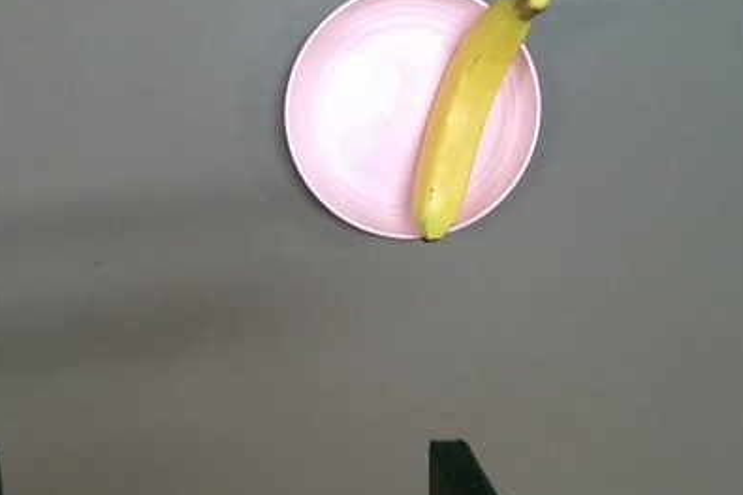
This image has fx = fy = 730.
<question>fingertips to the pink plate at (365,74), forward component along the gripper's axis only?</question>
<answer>427mm</answer>
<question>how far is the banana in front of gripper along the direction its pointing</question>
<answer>380mm</answer>
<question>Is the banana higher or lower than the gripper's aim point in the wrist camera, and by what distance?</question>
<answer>Up by 100mm</answer>
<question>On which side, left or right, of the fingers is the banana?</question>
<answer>Right</answer>
